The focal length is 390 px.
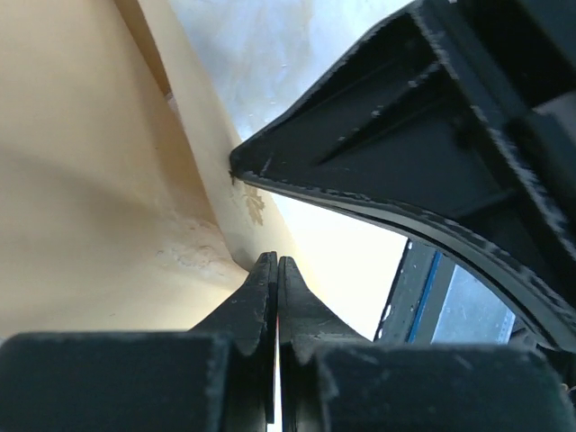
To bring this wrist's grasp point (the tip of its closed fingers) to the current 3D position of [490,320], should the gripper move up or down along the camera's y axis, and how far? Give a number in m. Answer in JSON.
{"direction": "down", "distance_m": 0.138}

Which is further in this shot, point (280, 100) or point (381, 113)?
point (280, 100)

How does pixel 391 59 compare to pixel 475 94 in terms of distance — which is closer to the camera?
pixel 475 94

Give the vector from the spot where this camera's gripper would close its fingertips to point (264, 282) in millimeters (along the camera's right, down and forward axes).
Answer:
(-2, -1, -39)

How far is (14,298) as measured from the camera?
0.380 feet

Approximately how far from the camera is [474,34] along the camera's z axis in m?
0.103

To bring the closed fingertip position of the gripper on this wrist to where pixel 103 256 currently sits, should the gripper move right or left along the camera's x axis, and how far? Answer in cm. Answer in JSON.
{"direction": "left", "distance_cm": 6.0}

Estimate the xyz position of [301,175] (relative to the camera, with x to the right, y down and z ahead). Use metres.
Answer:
(0.005, -0.014, 0.134)

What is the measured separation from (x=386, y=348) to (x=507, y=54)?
9.9 cm

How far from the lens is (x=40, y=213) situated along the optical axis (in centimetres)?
11.6

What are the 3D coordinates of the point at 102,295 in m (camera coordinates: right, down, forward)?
(-0.066, 0.028, 0.136)

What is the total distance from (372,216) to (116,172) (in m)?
0.089

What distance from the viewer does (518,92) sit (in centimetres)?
9.7

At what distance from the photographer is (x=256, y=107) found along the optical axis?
0.173m

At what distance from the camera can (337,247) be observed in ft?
0.810

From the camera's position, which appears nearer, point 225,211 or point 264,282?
point 264,282

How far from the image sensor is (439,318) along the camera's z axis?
411 mm

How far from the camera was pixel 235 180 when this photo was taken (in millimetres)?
159

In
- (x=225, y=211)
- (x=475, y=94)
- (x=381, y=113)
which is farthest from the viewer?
(x=225, y=211)

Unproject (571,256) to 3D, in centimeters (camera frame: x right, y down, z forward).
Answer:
(6.0, 0.8, 8.3)

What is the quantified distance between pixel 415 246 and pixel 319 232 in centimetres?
14.3

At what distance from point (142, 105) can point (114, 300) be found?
7.1 centimetres

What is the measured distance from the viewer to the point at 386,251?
30.1 centimetres

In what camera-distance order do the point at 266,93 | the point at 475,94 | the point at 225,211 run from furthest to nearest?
1. the point at 266,93
2. the point at 225,211
3. the point at 475,94

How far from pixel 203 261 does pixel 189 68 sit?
7.9cm

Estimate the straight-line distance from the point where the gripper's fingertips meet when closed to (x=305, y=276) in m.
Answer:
0.081
